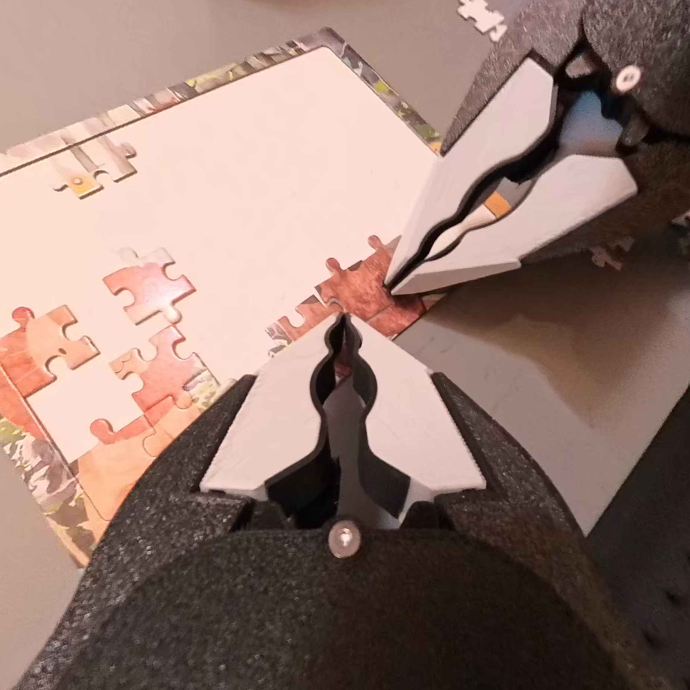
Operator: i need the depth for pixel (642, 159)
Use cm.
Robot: About 9.9 centimetres.
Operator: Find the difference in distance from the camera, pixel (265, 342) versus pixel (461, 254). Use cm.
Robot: About 2.4 centimetres.
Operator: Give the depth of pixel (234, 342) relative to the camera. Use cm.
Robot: About 15.8 centimetres.
